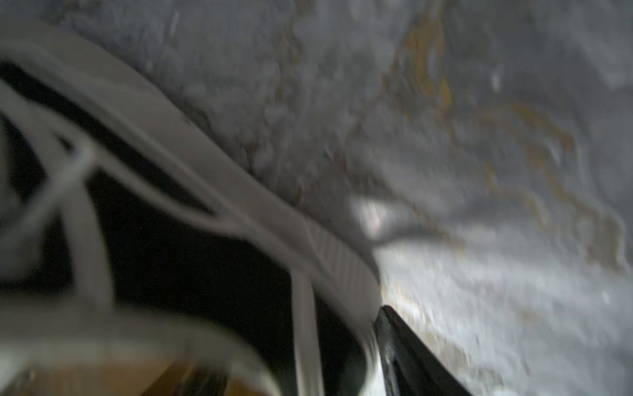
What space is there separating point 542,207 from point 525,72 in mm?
49

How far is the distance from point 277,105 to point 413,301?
0.387ft

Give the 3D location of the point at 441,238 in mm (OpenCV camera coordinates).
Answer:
(63, 19, 103)

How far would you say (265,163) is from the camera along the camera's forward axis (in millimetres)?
111

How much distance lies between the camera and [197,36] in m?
0.095

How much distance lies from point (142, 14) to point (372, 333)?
16.6 centimetres

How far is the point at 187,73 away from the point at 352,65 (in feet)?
0.248

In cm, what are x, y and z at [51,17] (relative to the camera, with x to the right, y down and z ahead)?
(-12.7, -8.2, 11.0)

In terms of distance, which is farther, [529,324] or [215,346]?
[529,324]

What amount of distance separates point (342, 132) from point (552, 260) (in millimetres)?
103

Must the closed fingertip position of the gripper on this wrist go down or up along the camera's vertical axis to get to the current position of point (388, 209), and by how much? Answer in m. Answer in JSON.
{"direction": "up", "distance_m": 0.044}

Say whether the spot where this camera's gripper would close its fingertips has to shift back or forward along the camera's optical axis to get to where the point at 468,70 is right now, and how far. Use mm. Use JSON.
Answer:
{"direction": "back", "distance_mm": 19}

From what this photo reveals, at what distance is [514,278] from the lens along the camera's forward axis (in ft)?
0.331

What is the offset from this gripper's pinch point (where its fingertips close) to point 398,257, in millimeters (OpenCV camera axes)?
(46, -20, 18)

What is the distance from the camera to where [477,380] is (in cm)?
13.1

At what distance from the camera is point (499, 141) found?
82mm

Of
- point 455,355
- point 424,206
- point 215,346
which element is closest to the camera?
point 215,346

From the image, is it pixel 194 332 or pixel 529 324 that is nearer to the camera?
pixel 194 332

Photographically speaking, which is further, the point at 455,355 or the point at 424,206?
the point at 455,355

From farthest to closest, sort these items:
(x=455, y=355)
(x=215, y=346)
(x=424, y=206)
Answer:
(x=455, y=355)
(x=424, y=206)
(x=215, y=346)

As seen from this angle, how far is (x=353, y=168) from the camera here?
10.1 cm

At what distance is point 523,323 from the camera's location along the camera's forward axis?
109 mm

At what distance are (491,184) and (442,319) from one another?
7.5cm

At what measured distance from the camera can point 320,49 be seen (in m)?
0.086

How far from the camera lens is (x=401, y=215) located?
0.340 ft

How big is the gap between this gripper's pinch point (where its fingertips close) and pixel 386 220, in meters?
0.055

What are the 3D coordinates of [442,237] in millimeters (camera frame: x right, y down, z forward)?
(63, 19, 103)
